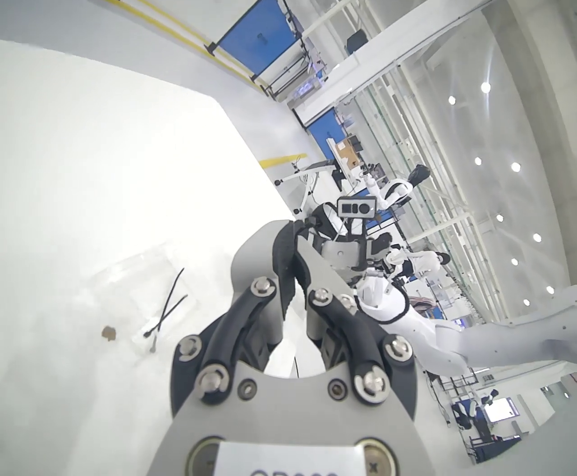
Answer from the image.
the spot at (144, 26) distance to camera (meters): 1.7
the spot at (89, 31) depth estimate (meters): 1.2
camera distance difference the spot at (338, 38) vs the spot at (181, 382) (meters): 3.9
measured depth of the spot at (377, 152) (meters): 5.1
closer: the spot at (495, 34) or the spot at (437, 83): spot at (495, 34)
